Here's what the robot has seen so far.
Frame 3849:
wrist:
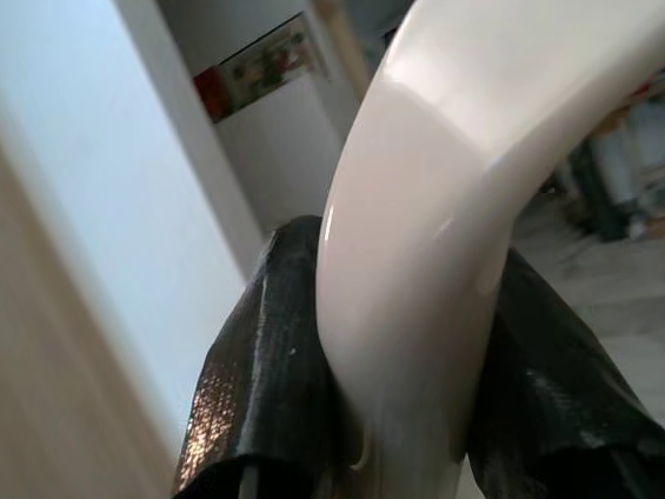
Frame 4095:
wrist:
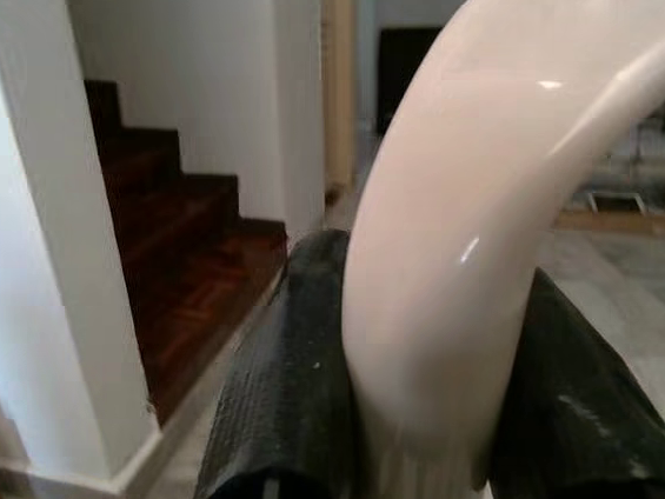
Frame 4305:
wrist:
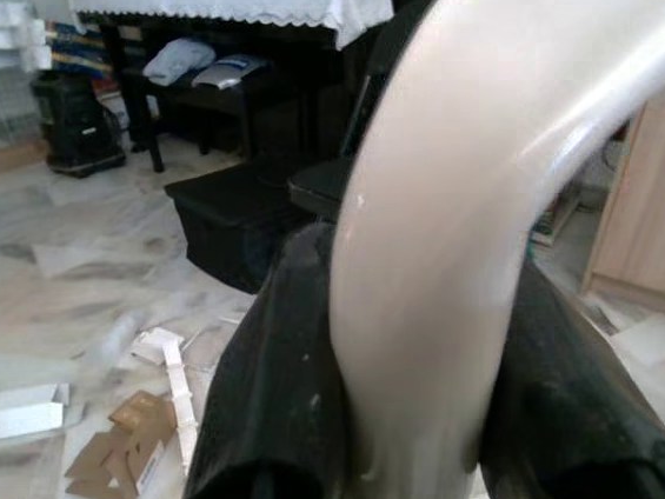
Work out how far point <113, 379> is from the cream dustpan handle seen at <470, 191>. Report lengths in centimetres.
About 116.7 cm.
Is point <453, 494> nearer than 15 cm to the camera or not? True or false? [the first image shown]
True.
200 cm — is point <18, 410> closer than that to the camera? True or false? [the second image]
True.
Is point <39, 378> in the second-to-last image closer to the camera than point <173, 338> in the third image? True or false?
True.
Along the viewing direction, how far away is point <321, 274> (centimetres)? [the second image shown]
About 6.6 cm.
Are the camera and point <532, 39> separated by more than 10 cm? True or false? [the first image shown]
False.
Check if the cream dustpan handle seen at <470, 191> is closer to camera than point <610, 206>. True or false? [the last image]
True.
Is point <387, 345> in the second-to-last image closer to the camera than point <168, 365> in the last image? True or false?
True.
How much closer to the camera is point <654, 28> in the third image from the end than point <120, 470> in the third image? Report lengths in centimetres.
81.0 cm.
